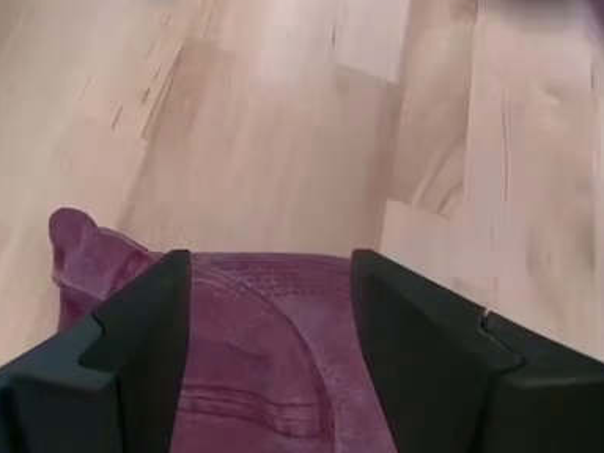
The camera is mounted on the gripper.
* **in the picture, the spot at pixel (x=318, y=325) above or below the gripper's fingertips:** below
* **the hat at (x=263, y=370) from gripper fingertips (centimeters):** 12.9
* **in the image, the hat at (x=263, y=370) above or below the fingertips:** below
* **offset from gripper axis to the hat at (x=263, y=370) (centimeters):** 0.5 to the right, then 9.6 down
